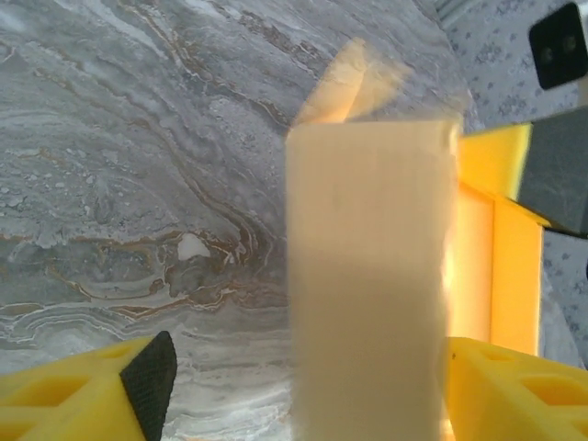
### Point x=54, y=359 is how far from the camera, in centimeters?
17.5 cm

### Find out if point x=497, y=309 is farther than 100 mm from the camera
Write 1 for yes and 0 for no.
1

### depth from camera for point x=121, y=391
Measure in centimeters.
6.9 cm

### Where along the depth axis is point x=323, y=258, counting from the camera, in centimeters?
8.9 cm

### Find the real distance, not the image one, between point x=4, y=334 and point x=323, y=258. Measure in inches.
6.7 in

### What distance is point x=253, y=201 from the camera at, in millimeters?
279 mm

